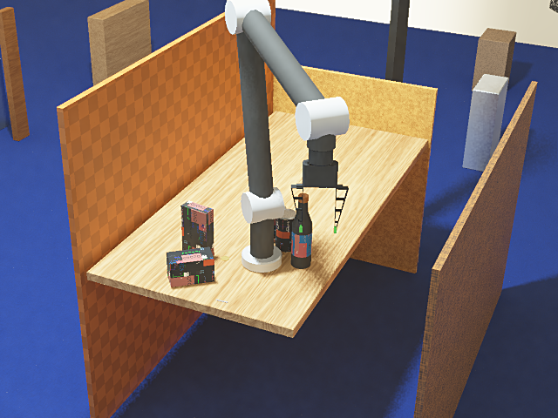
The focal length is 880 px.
**Question:** Please compute the straight-line distance between the can seen at (284, 231) and the box seen at (197, 226). Report lengths in feet.
**Answer:** approx. 0.9 ft

**Question:** Tell me the distance from the camera to the can seen at (284, 231). Report lengths in feet.
**Answer:** approx. 8.7 ft

**Question:** Say which is nearer to the lens: the box seen at (197, 226) or pixel (284, 32).
**Answer:** the box seen at (197, 226)

**Question:** how far away is the bottle seen at (303, 239) from the camera in this shot
Report lengths in feet.
**Answer:** approx. 8.4 ft

**Question:** Tell me the distance from the camera to pixel (208, 222). Report lengths in feet.
**Answer:** approx. 8.5 ft

